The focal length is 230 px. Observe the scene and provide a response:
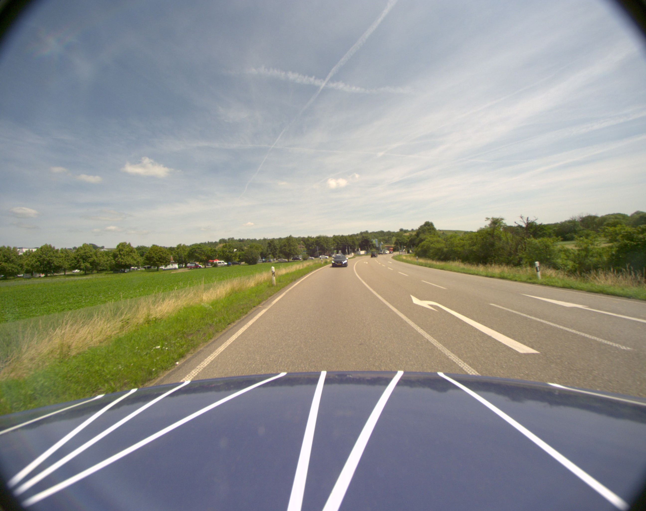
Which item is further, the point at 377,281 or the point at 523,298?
the point at 377,281

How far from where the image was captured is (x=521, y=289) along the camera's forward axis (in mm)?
9618

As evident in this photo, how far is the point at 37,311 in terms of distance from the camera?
49.0 ft

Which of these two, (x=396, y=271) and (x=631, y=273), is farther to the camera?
(x=396, y=271)

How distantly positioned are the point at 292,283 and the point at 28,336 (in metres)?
10.1

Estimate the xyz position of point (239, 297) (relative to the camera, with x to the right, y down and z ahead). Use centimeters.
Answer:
(-340, 158, 909)

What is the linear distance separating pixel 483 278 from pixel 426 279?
3.51 m

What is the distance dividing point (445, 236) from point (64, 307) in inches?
1862

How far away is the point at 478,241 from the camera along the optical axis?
28.4m

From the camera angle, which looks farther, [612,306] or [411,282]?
[411,282]

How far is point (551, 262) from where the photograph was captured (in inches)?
682

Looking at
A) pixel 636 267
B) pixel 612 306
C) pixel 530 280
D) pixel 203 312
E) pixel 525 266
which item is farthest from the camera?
pixel 525 266

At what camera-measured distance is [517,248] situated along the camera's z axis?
73.7ft

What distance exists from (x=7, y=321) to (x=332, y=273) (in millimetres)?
19226

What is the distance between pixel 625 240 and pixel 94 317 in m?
27.2

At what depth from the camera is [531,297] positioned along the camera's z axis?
25.8 ft

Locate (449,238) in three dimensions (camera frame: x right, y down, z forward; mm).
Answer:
(22355, -3542, 40605)

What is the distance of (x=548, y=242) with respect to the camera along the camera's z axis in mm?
16732

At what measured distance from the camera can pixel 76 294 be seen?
24.5 m

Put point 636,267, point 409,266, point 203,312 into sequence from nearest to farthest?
point 203,312, point 636,267, point 409,266

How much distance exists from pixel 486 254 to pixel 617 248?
14.8 metres

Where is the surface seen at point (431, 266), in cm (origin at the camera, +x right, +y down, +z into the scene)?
(1095, 88, 2311)

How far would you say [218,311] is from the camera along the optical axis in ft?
22.0
